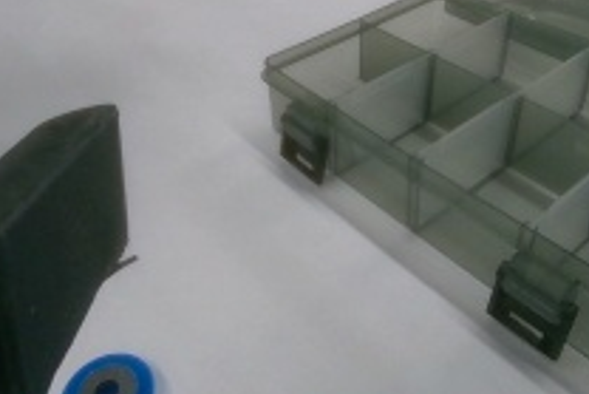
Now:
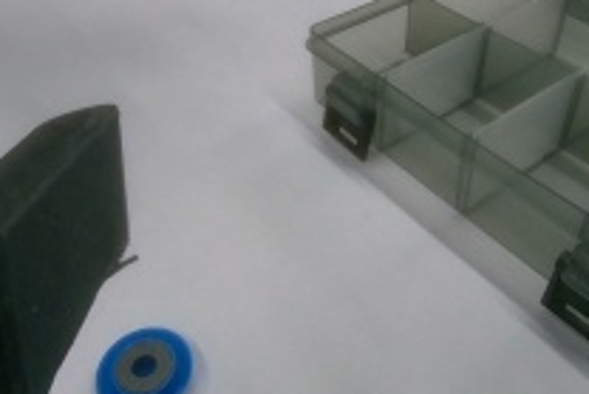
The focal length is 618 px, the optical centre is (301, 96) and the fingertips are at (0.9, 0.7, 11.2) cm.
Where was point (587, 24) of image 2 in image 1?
[529, 47]
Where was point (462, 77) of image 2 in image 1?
[413, 102]
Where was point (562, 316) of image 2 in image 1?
[506, 323]
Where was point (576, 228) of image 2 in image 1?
[515, 240]
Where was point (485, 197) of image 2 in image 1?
[434, 215]
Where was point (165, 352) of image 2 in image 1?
[128, 376]
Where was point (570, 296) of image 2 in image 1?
[513, 304]
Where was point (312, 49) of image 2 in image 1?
[268, 80]
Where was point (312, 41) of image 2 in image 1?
[268, 72]
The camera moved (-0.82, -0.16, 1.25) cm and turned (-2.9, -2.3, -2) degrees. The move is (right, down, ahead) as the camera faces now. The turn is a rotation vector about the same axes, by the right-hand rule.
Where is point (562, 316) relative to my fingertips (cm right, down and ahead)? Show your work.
In image 1: (506, 323)
Lens distortion: small
Corrected for the turn = (506, 323) rotated by (2.9, 2.3, 2) degrees = (523, 298)
Shift in x = 523 - 562 = -39 px
Pixels from centre = 523 - 301 = 222 px
Depth = (focal length × move right - pixels from centre × move ahead) / shift = (618 × (-0.82) - 222 × 1.25) / (-39) = (-506.76 - 277.5) / (-39) = -784.26 / (-39) = 20.1 cm
Right of the camera = (x - centre x) × depth / focal length = (562 - 301) × 20.1 / 618 = 8.5 cm
Down from the camera = (y - centre y) × depth / focal length = (316 - 96) × 20.1 / 618 = 7.2 cm
Offset = (right, down, depth) - fingertips = (8.5, 7.2, 20.1) - (0.9, 0.7, 11.2) = (7.6, 6.5, 8.9) cm
Would closing now pinch that exact spot? no
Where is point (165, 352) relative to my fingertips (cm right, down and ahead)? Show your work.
In image 1: (128, 376)
Lens distortion: small
Corrected for the turn = (128, 376) rotated by (2.9, 2.3, 2) degrees = (149, 331)
Shift in y = 331 - 352 = -21 px
Pixels from centre = 331 - 96 = 235 px
Depth = (focal length × move down - pixels from centre × move ahead) / shift = (618 × (-0.16) - 235 × 1.25) / (-21) = (-98.88 - 293.75) / (-21) = -392.63 / (-21) = 18.7 cm
Right of the camera = (x - centre x) × depth / focal length = (165 - 301) × 18.7 / 618 = -4.1 cm
Down from the camera = (y - centre y) × depth / focal length = (352 - 96) × 18.7 / 618 = 7.7 cm
Offset = (right, down, depth) - fingertips = (-4.1, 7.7, 18.7) - (0.9, 0.7, 11.2) = (-5.0, 7.0, 7.5) cm
Would closing now pinch that exact spot? no
